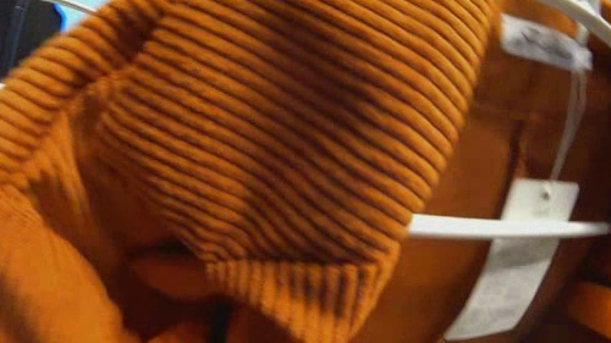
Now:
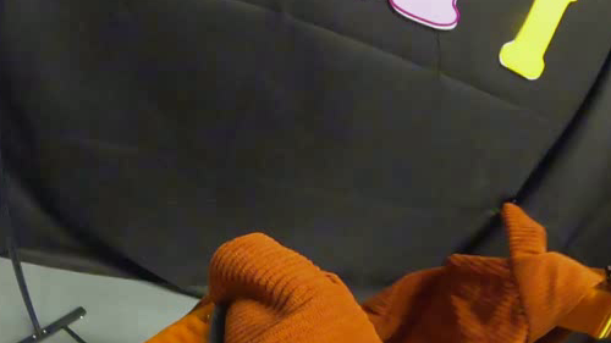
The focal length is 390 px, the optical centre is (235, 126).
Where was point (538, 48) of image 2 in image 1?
hidden
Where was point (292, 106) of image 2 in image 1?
hidden
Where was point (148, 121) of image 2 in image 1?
hidden
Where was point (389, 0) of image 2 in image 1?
hidden
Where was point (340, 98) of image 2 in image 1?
hidden
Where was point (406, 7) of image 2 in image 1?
hidden
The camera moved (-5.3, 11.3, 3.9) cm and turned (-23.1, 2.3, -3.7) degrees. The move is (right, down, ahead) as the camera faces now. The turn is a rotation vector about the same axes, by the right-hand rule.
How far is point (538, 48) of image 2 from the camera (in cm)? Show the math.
Match in image 1: hidden, so can't triangulate
Depth ≈ 60.7 cm
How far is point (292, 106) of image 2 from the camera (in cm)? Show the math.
Match in image 1: hidden, so can't triangulate
Depth ≈ 70.0 cm
